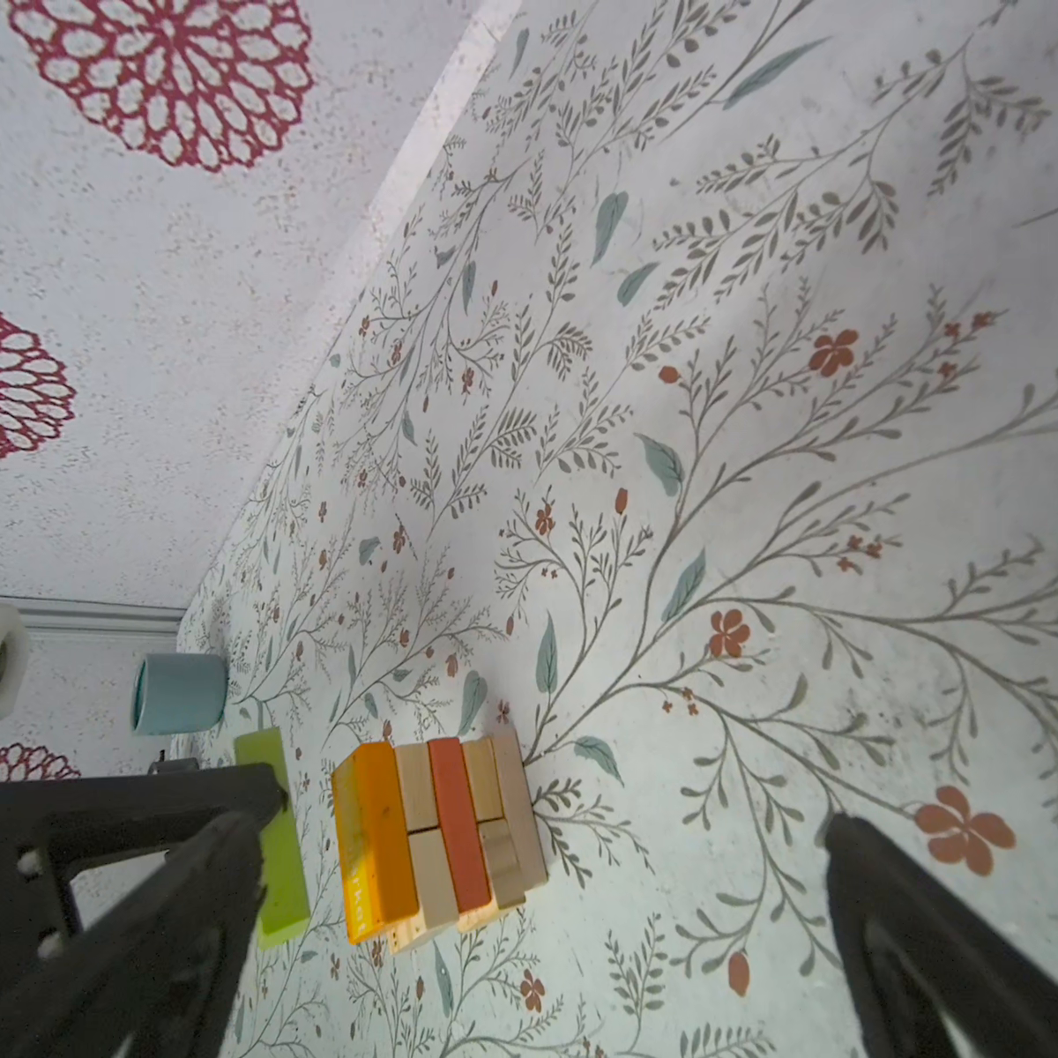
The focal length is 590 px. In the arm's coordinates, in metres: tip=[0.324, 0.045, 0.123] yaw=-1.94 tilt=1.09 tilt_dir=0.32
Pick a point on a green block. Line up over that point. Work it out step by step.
Green block: pixel (288, 875)
Spot straight below the gripper: (847, 788)
Offset right in the picture ≈ -0.140 m
Offset up in the picture ≈ -0.029 m
Picture right, in the arm's axes = (cos(yaw), sin(yaw)) = (cos(-1.94), sin(-1.94)) = (-0.361, -0.933)
Picture up, in the arm's axes = (-sin(yaw), cos(yaw)) = (0.933, -0.361)
Move = offset right × picture right + offset up × picture up = -0.140 × (-0.361, -0.933) + (-0.029) × (0.933, -0.361) = (0.023, 0.141) m
Goal = tip + move = (0.324, 0.045) + (0.023, 0.141) = (0.347, 0.186) m
Length of the move = √(0.023² + 0.141²) = 0.143 m
Already lined up (within 0.02 m)? 0.143 ≥ 0.02, so no
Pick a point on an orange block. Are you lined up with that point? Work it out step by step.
Orange block: pixel (376, 872)
Spot straight below the gripper: (847, 788)
Offset right in the picture ≈ -0.133 m
Offset up in the picture ≈ -0.031 m
Picture right, in the arm's axes = (cos(yaw), sin(yaw)) = (cos(-1.94), sin(-1.94)) = (-0.361, -0.933)
Picture up, in the arm's axes = (-sin(yaw), cos(yaw)) = (0.933, -0.361)
Move = offset right × picture right + offset up × picture up = -0.133 × (-0.361, -0.933) + (-0.031) × (0.933, -0.361) = (0.019, 0.135) m
Goal = tip + move = (0.324, 0.045) + (0.019, 0.135) = (0.343, 0.180) m
Length of the move = √(0.019² + 0.135²) = 0.136 m
Lined up (within 0.02 m)? 0.136 ≥ 0.02, so no
